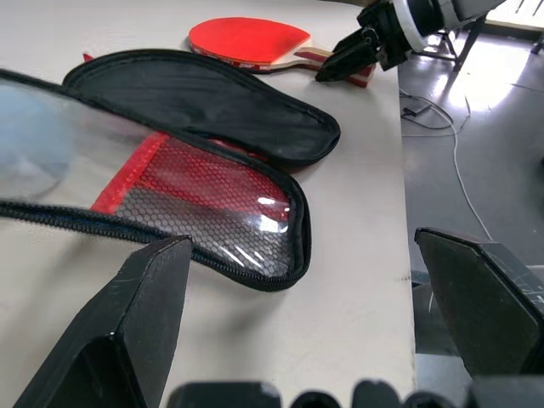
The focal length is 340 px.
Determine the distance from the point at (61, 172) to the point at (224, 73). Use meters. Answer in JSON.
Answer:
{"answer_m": 0.204}
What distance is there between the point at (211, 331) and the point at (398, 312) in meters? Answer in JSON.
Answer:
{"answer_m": 0.103}
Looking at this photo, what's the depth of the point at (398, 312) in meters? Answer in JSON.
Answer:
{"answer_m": 0.187}
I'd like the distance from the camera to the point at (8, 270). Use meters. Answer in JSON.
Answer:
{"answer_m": 0.169}
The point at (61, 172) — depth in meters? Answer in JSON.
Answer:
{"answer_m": 0.218}
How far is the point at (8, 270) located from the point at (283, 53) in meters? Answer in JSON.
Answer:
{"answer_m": 0.354}
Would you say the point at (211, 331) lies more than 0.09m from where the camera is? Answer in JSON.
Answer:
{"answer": true}
